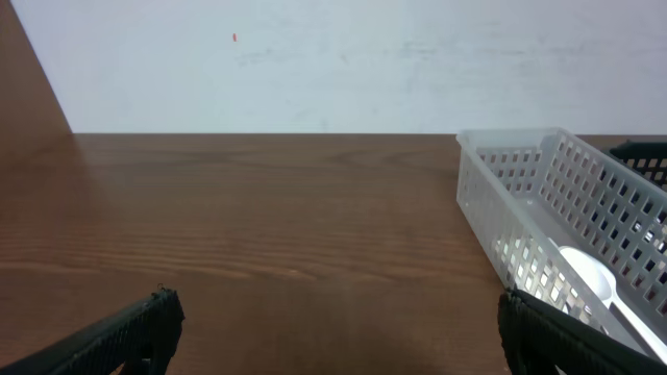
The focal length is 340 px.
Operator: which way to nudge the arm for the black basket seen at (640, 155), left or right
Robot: right
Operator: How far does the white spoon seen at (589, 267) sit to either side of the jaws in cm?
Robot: 22.9 cm right
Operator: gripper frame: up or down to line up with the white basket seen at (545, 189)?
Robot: down
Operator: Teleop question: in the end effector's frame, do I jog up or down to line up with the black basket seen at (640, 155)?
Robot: down
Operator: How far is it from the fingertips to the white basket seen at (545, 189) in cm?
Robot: around 40.4 cm
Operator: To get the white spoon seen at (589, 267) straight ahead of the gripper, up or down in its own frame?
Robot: down
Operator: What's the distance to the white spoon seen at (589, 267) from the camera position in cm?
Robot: around 30.2 cm
